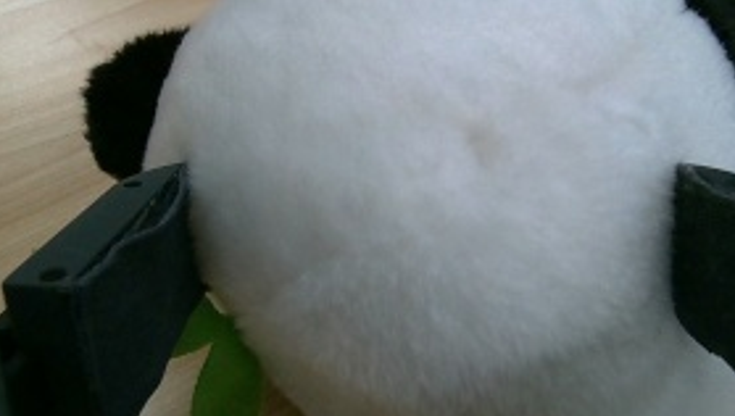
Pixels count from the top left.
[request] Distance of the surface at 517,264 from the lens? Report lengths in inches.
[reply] 4
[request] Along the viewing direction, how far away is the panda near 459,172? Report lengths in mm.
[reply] 93
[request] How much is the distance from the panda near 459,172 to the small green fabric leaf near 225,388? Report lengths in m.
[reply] 0.09
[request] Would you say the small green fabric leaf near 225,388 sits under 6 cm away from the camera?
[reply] no
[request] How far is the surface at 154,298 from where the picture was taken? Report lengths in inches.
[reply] 3
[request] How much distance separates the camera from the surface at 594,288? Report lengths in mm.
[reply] 86
